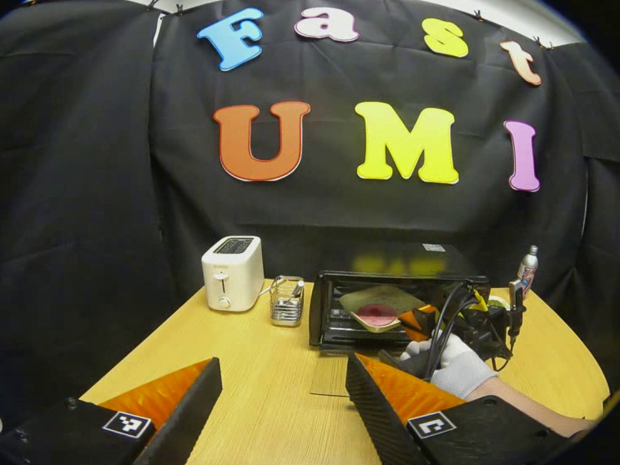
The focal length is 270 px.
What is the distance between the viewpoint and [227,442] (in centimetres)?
24.4

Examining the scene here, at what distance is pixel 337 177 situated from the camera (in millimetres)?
784

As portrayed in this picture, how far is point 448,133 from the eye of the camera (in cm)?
71.7

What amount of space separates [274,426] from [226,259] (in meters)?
0.412

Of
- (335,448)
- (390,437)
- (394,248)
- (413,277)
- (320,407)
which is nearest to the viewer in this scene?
(390,437)

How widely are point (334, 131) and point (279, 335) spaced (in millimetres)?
657

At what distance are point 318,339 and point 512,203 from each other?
81.0cm

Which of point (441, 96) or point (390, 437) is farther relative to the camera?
point (441, 96)

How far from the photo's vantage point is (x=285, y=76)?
735mm

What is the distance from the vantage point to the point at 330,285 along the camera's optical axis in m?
0.449

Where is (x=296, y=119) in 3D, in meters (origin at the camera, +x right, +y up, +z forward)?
(-0.036, 0.399, 0.763)

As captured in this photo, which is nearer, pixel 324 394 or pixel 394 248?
pixel 324 394

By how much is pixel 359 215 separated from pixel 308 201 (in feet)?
0.528

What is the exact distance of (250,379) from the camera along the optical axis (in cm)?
38.9

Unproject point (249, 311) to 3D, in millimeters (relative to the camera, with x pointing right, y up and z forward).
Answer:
(-146, -220, 614)

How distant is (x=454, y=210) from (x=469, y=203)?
0.064 meters

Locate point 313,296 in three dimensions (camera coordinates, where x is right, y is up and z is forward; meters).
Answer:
(0.007, -0.128, 0.456)

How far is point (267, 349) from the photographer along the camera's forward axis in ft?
1.570

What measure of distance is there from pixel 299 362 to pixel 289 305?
169 mm

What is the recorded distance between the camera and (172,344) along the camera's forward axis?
1.490 ft

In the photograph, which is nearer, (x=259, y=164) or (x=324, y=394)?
(x=324, y=394)

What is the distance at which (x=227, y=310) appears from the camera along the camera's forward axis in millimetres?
609

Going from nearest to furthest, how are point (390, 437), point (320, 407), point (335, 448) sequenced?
point (390, 437) → point (335, 448) → point (320, 407)
